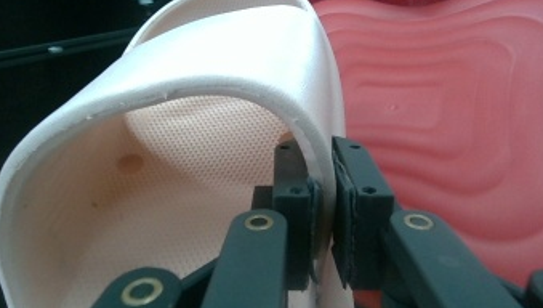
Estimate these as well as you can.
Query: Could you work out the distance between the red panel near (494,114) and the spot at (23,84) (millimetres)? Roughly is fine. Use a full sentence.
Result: Measured in 3D, the distance from the red panel near (494,114) to the spot at (23,84) is 1099 mm.
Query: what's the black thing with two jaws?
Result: a gripper
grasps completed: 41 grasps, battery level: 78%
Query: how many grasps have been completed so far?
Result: 41 grasps
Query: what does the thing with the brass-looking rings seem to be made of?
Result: it looks like black plastic or painted metal, with brass-coloured rings set into it.
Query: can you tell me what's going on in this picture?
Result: a black gripper is pinching the edge of a pale, curved, shoe-like item with a textured inside, next to a red surface with wavy ridges.
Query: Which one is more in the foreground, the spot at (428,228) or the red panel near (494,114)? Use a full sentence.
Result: The nearer to the camera, of the spot at (428,228) and the red panel near (494,114), is the spot at (428,228).
